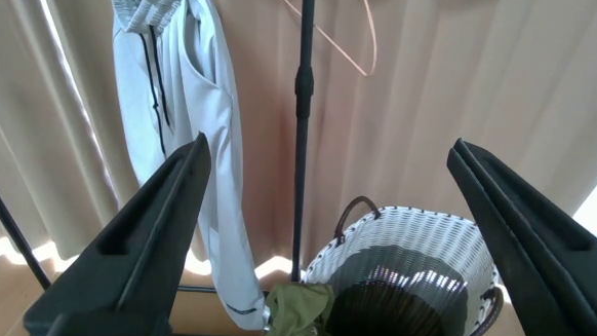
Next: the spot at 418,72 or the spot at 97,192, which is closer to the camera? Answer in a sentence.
Of the spot at 418,72 and the spot at 97,192, the one in front from the camera's view is the spot at 418,72.
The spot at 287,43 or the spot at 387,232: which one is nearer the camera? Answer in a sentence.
In the depth comparison of the spot at 287,43 and the spot at 387,232, the closer one is the spot at 287,43.
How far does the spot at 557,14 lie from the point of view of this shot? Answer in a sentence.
In camera coordinates, the spot at 557,14 has a depth of 64.4 centimetres.
